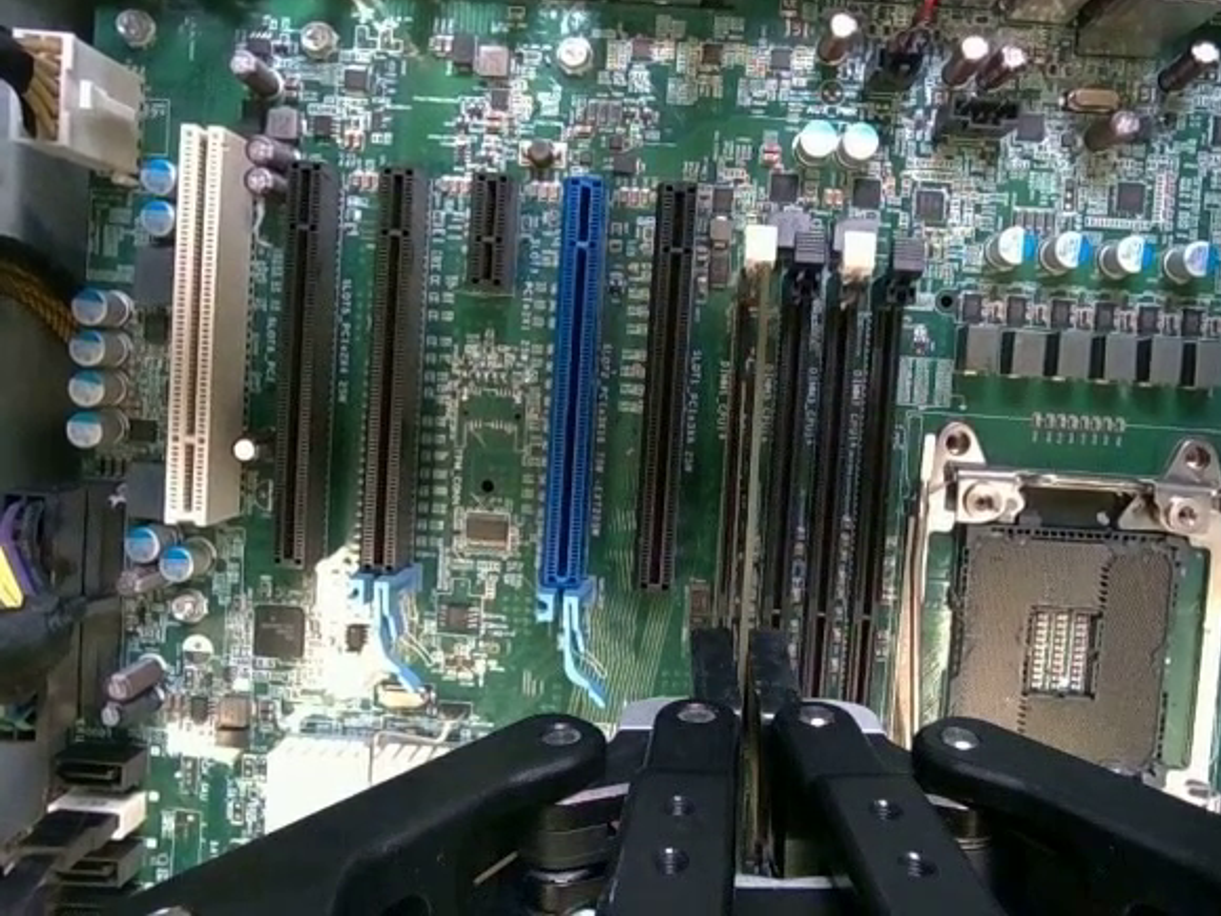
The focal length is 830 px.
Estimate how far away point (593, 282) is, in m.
0.180
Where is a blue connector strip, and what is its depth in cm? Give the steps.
Pixel: (562, 578)
Endpoints: (571, 679), (573, 177)
Span in the image = sqrt((573 - 571)**2 + (679 - 177)**2) = 502 px
Physical span ~ 10.8 cm
Depth = focal length * physical span / span in the image = 830 * 10.8 / 502 = 17.9 cm
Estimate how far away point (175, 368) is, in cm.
17.4
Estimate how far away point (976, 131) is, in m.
0.180
